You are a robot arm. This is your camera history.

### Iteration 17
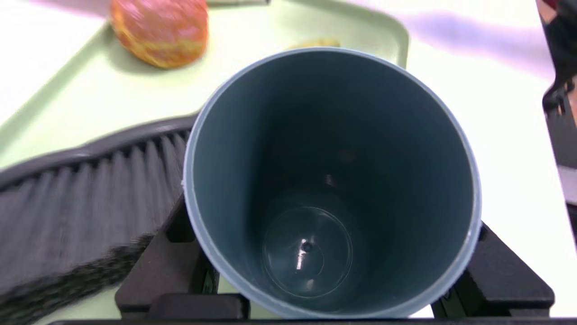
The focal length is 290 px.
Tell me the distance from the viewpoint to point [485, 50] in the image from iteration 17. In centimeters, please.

Around 31.7 centimeters

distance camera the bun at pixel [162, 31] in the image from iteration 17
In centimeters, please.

Around 21.6 centimeters


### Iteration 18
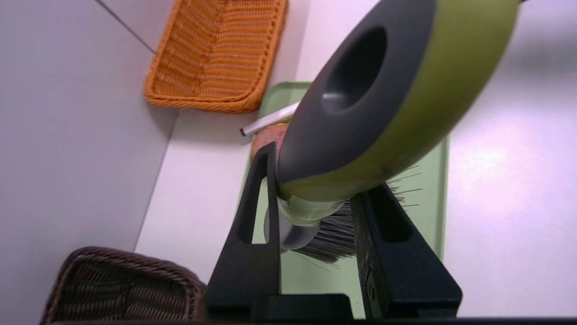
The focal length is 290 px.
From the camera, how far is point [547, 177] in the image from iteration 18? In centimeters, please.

Around 32.7 centimeters

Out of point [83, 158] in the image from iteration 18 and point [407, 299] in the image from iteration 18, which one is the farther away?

Point [83, 158] in the image from iteration 18


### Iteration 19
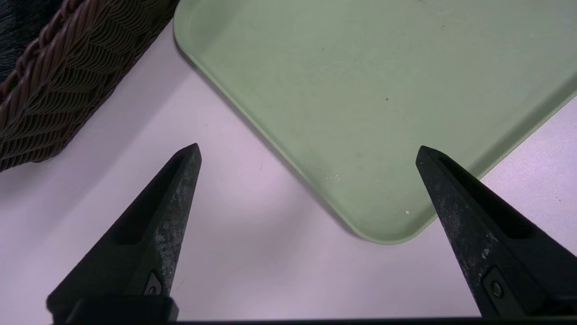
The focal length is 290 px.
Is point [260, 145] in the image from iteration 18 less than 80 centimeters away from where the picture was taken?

Yep

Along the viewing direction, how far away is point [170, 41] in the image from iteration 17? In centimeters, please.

Around 22.2 centimeters

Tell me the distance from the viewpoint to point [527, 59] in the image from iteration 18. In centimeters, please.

Around 37.2 centimeters

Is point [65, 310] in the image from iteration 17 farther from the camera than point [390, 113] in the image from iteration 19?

Nope

